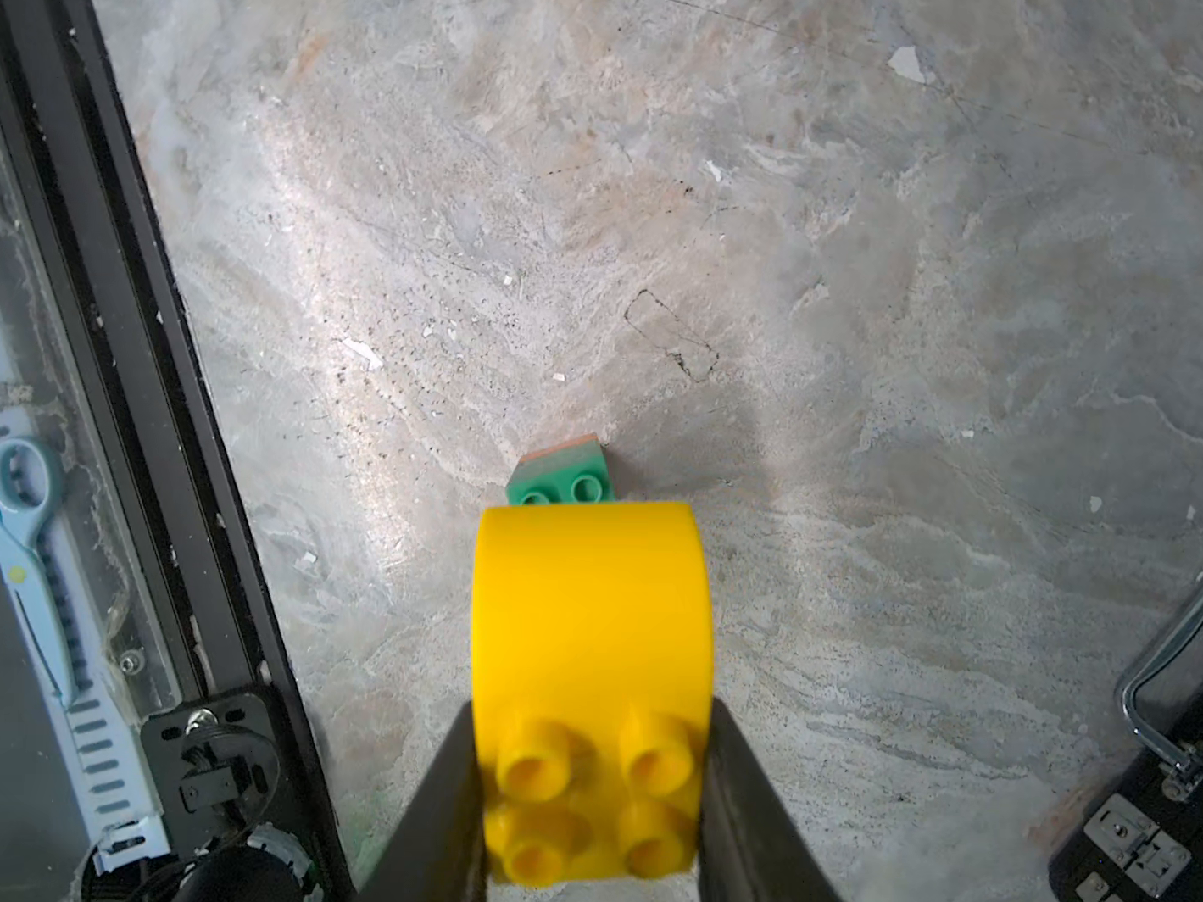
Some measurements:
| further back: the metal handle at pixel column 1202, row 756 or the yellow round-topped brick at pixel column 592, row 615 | the metal handle |
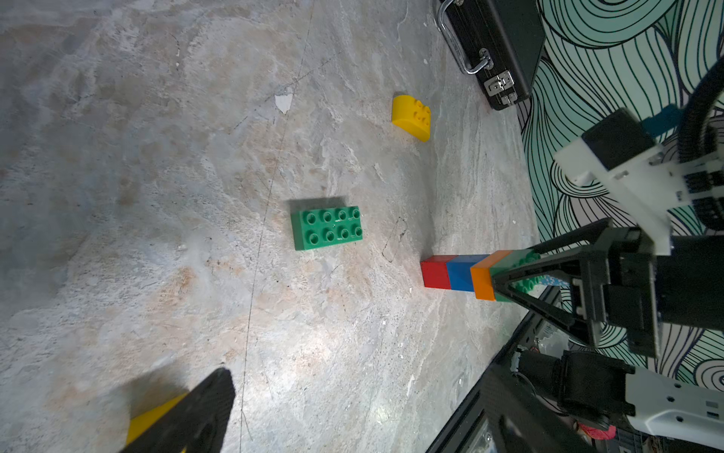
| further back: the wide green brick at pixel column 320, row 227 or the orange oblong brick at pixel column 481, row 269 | the orange oblong brick |
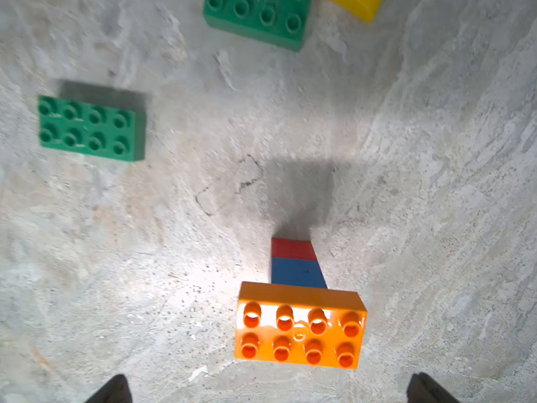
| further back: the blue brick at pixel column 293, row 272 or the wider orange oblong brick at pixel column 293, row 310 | the blue brick |
